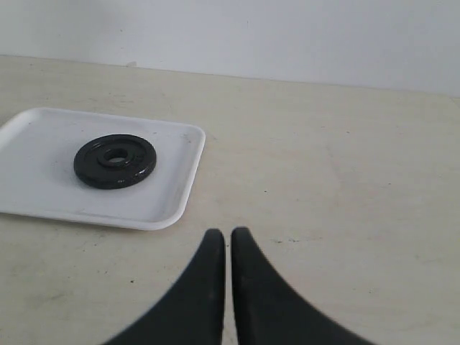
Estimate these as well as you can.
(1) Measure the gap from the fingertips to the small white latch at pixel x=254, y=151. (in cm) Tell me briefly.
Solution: The camera can't see the small white latch from here.
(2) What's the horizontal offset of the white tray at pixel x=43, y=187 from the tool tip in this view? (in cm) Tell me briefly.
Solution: That's 19.9 cm to the left.
